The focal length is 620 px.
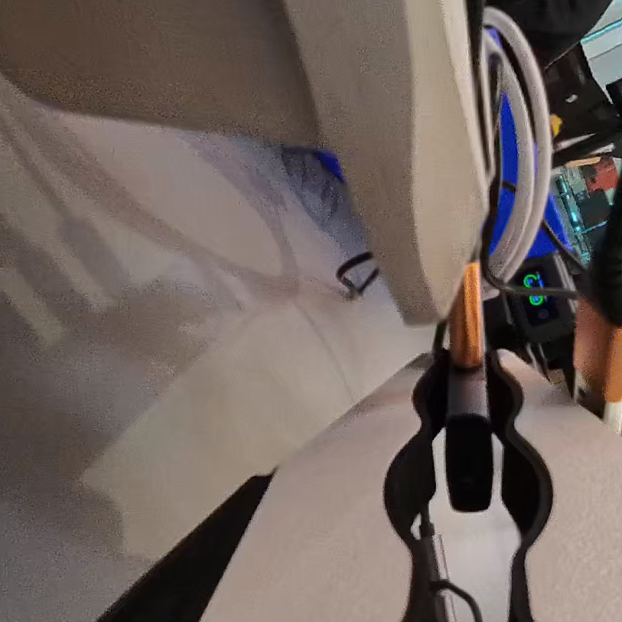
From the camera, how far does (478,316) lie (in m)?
0.115

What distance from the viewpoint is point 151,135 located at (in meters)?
0.225

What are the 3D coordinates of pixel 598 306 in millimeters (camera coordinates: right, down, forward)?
(47, -1, 93)

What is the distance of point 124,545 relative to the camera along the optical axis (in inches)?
5.57

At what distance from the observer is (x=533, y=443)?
0.305ft

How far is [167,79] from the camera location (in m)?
0.087

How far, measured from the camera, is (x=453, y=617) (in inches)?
10.05

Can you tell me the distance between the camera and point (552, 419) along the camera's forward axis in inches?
3.87

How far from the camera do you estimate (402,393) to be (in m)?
0.113

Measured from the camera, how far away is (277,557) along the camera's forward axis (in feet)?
0.263
